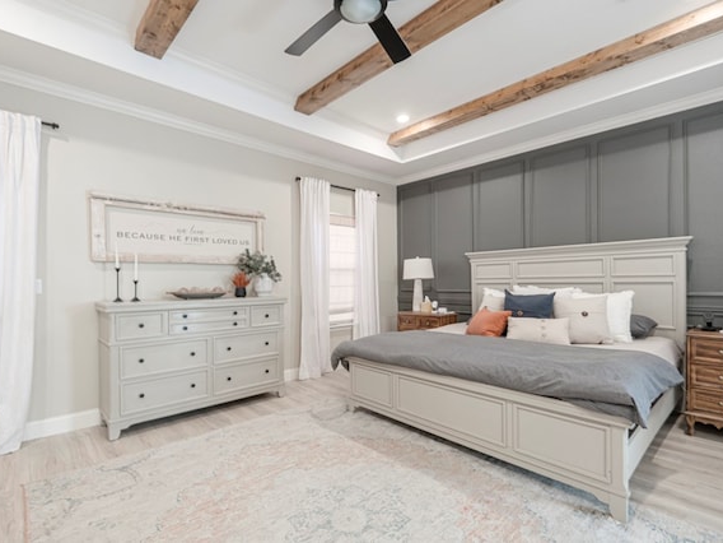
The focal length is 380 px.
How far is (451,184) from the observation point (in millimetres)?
5336

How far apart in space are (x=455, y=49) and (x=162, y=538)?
379 centimetres

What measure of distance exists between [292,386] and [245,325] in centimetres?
107

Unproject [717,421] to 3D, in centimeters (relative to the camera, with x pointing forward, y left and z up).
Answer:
(288, -264, -111)

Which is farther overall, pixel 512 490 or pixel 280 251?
pixel 280 251

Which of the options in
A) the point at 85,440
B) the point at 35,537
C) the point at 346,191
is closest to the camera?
the point at 35,537

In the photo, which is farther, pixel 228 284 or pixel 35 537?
pixel 228 284

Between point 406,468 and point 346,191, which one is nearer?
point 406,468

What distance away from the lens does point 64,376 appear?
305cm

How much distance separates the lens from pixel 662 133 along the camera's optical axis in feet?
12.0

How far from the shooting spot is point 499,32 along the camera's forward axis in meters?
2.90

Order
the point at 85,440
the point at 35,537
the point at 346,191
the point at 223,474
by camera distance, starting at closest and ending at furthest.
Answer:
the point at 35,537, the point at 223,474, the point at 85,440, the point at 346,191

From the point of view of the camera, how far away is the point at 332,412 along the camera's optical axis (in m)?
3.48

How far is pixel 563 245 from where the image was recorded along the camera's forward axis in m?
4.28

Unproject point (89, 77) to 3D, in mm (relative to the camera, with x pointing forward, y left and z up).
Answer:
(2940, 2173, 1550)

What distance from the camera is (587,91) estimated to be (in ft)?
11.8

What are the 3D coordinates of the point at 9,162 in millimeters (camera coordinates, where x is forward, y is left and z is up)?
(2762, 2662, 822)

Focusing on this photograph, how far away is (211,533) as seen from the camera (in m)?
1.84

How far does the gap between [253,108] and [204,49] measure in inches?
27.2

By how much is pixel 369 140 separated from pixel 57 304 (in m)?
3.68

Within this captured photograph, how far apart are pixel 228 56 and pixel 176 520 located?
3360 millimetres

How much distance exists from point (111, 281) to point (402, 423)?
2.85 m

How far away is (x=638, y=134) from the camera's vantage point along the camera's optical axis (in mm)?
3792
